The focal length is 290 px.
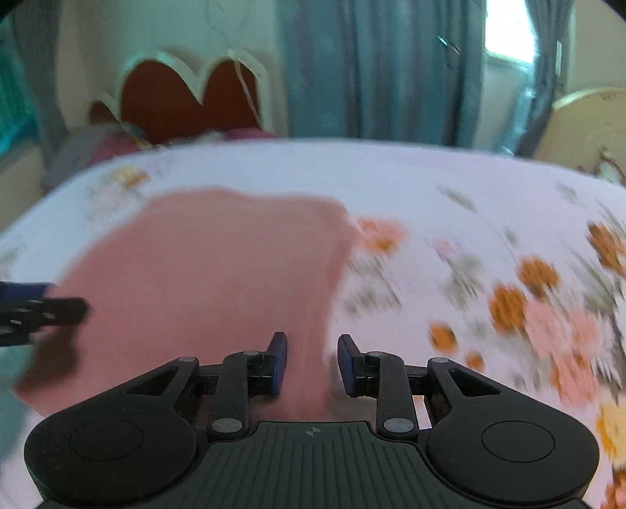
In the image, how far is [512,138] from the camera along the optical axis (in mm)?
982

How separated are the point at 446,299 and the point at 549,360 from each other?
3.95 inches

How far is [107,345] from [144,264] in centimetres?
6.7

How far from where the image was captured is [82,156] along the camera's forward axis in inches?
42.84

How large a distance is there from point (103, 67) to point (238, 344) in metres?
2.163

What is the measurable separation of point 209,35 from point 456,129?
4.167 ft

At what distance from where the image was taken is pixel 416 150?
0.447 meters

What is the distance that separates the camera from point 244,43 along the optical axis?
1.058 meters

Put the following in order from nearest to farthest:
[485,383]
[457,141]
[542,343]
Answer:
[485,383] < [542,343] < [457,141]

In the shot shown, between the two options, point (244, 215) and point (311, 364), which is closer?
point (311, 364)

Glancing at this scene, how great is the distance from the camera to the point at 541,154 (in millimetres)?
987

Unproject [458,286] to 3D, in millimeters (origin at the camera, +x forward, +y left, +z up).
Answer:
(222, -121, -13)

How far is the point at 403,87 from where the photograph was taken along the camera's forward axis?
1009 millimetres

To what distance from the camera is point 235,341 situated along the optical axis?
15.2 cm

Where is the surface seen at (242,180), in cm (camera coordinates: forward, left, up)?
(39.1, 10.0, 12.7)

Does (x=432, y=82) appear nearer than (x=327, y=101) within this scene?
Yes

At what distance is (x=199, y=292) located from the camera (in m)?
0.171

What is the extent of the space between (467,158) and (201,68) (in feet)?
4.536

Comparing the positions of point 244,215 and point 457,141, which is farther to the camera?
point 457,141

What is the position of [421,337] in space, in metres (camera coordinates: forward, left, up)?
(0.188, -0.075, -0.046)

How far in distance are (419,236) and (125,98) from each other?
6.199 feet

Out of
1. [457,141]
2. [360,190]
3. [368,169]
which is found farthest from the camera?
[457,141]

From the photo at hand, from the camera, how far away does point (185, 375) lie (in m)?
0.072
